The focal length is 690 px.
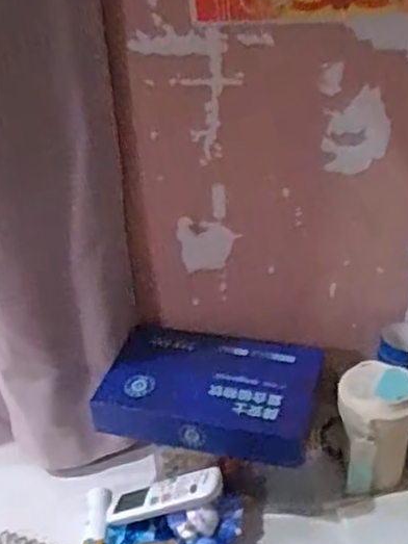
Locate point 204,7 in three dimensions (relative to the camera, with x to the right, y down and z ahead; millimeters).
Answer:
(1, -296, 762)

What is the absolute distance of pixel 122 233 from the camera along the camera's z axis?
0.798 metres

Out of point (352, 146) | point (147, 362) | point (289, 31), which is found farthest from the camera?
point (147, 362)

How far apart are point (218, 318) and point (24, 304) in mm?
239

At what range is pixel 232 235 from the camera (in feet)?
2.625

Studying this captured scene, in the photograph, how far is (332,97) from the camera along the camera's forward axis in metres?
0.683

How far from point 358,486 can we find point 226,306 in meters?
0.257

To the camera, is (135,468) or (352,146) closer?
(352,146)

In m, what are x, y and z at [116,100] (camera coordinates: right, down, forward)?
(-0.083, -0.162, 0.646)

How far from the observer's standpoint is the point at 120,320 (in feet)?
2.812

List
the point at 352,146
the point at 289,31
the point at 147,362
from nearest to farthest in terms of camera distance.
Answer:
1. the point at 289,31
2. the point at 352,146
3. the point at 147,362

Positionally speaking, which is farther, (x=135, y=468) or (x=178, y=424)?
(x=135, y=468)

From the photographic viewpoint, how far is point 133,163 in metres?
0.729

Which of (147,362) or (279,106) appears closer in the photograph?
(279,106)

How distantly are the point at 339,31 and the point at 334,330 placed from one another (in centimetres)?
35.6

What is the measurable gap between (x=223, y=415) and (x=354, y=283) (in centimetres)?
22.4

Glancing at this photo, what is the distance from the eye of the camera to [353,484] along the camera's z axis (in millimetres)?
771

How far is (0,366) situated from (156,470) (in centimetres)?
23.6

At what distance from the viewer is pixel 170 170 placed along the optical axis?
0.750 meters

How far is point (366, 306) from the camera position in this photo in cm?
81.8

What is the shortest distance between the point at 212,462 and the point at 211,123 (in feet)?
1.220

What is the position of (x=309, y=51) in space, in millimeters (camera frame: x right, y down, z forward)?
(102, -214, 659)

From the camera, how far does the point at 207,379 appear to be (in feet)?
2.536
